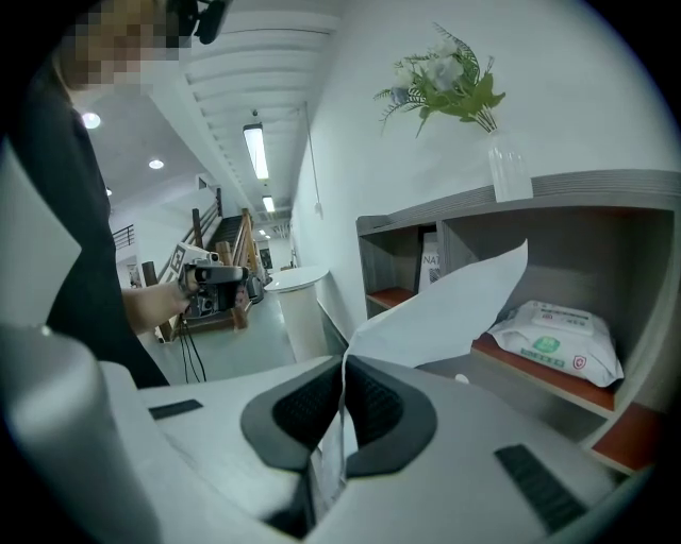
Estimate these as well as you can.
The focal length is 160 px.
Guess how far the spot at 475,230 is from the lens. 24.7 cm
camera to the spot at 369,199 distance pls 63.9 cm
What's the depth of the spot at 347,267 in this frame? 104.9 cm
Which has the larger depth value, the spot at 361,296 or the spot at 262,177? The spot at 262,177
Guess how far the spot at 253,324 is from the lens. 214.4 cm
